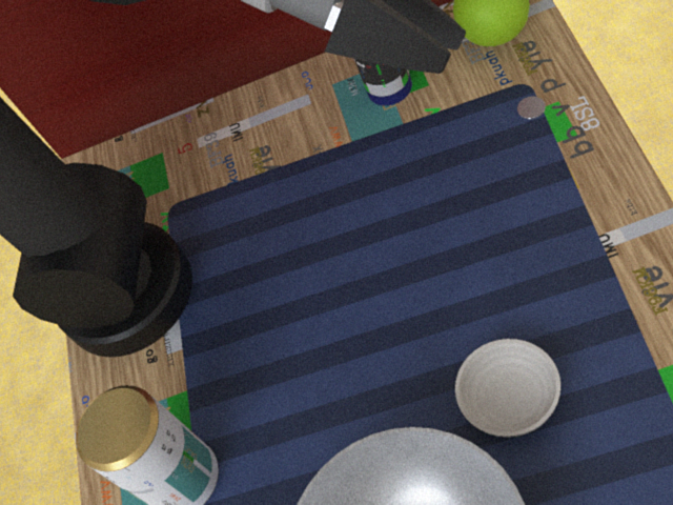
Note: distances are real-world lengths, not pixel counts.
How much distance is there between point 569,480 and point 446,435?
0.102 metres

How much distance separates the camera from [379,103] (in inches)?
36.87

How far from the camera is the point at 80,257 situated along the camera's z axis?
2.511ft

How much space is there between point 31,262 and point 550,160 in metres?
0.456

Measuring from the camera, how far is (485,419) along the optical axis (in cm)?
73.0

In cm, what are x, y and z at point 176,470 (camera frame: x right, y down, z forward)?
(-12.1, 16.4, 71.1)

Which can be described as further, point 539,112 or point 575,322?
point 539,112

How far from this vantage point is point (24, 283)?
2.539ft

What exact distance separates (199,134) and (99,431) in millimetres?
396

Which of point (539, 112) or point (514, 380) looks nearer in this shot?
point (514, 380)

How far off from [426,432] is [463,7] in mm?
426

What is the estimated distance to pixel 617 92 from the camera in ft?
5.991

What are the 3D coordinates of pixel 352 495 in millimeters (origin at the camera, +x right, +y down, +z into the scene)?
(12, 181, 706)

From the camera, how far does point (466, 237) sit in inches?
32.64

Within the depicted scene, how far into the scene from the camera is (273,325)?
0.838m

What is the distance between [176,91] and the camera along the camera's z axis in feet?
3.488

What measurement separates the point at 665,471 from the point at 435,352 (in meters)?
0.199

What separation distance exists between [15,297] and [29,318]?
1.214m

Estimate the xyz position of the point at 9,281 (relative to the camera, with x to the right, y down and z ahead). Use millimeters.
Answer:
(-696, 62, 2016)

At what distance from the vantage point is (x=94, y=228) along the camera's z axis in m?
0.781
